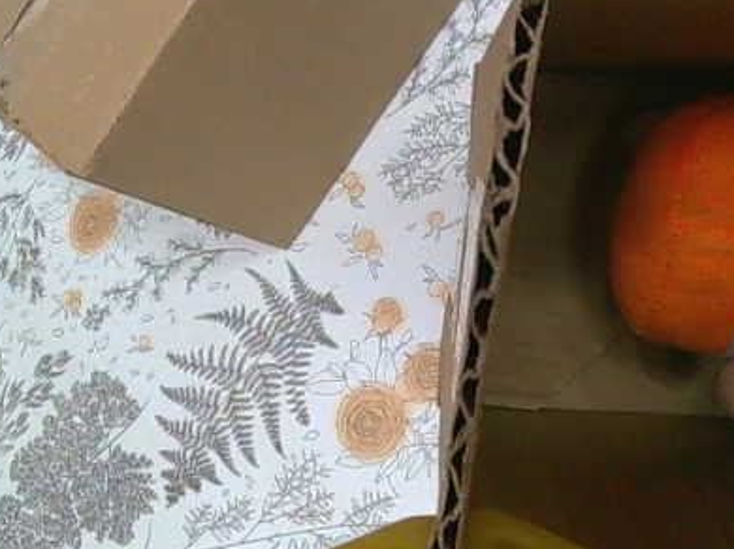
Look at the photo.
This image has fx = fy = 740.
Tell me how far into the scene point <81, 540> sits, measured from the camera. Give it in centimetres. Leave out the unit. 45.9
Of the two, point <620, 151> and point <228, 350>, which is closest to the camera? point <620, 151>
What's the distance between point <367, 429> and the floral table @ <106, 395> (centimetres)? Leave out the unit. 18.0
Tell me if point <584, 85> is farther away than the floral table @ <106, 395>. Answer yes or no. No.
